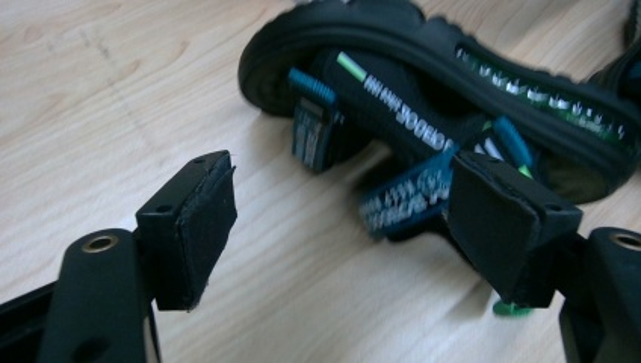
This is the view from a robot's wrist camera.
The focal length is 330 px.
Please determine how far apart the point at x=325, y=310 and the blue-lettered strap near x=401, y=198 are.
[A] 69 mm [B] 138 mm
[A] 69 mm

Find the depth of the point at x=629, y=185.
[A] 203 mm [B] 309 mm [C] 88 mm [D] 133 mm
[A] 203 mm

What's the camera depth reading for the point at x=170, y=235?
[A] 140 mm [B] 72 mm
[B] 72 mm

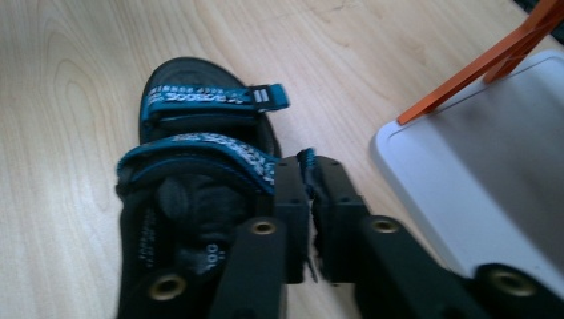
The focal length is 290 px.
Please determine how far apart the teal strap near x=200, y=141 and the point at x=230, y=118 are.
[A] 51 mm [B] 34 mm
[A] 51 mm

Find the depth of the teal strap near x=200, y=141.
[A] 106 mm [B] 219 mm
[A] 106 mm

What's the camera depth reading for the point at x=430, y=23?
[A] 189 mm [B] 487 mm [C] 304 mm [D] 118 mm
[C] 304 mm

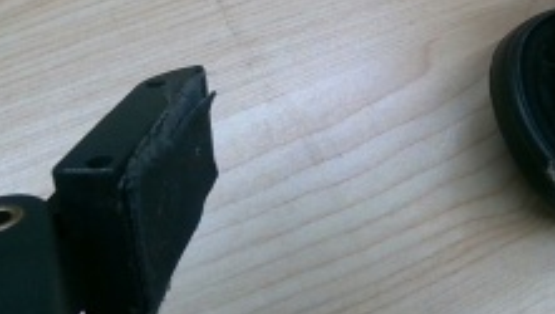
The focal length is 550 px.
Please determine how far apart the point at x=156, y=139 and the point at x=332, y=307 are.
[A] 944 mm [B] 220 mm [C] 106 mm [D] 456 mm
[C] 106 mm

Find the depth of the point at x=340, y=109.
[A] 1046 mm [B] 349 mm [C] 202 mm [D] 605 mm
[C] 202 mm

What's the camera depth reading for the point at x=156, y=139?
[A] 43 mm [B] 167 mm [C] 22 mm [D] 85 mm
[D] 85 mm

